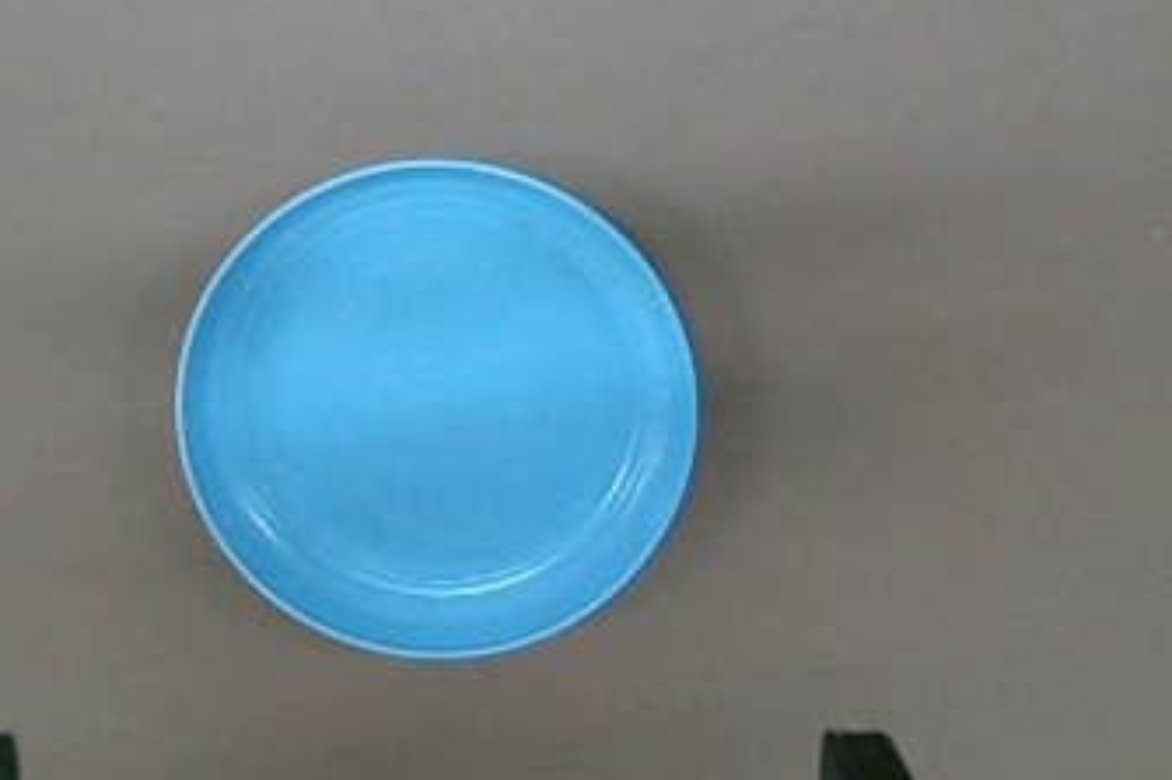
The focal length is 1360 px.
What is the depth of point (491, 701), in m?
0.563
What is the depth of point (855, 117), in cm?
51.9
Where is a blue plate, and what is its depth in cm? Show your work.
Position in the image: (435, 400)
Edges: (176, 409), (694, 409)
Span in the image = 694 - 176 = 518 px
Real span: about 19.7 cm
Depth = focal length * real span / span in the image = 1360 * 19.7 / 518 = 51.7 cm
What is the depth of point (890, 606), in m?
0.556
